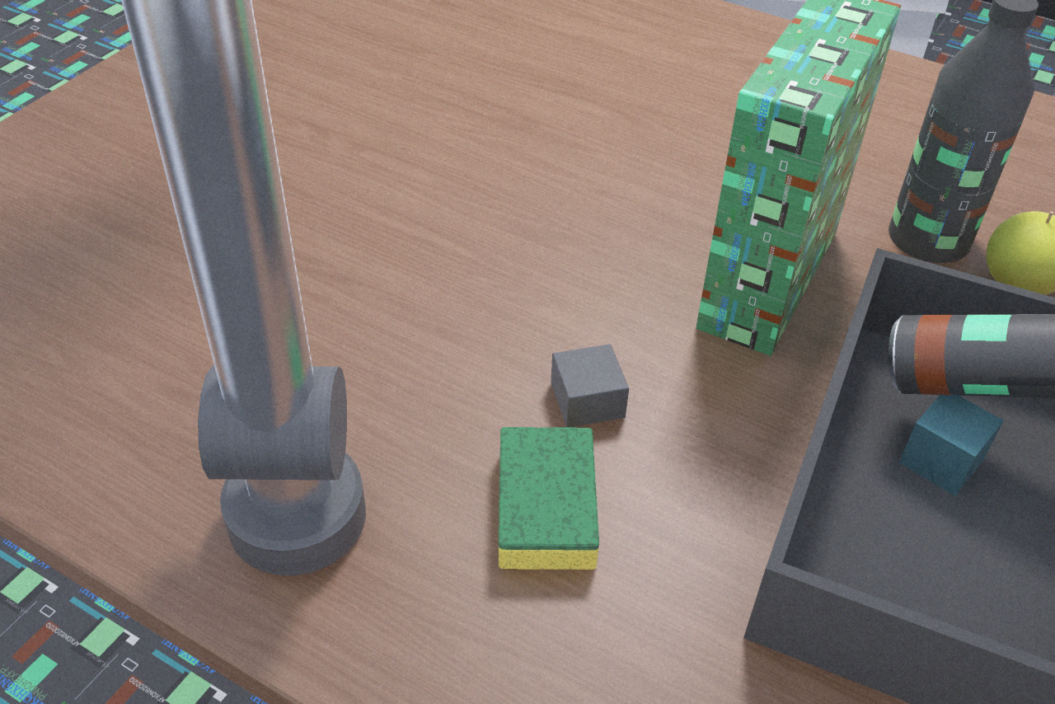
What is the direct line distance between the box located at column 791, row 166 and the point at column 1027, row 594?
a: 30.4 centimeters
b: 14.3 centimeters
a: 30.4 centimeters
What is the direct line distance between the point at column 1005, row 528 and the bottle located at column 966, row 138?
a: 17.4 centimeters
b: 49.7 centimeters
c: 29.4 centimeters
c: 29.4 centimeters
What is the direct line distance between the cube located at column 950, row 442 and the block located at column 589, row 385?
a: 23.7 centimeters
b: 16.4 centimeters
a: 23.7 centimeters
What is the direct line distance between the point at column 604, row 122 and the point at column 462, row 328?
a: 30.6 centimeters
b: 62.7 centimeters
a: 30.6 centimeters
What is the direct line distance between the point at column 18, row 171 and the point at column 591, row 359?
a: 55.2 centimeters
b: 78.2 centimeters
a: 55.2 centimeters
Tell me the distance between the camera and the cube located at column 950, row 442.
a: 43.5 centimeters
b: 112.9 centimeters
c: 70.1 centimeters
c: 70.1 centimeters
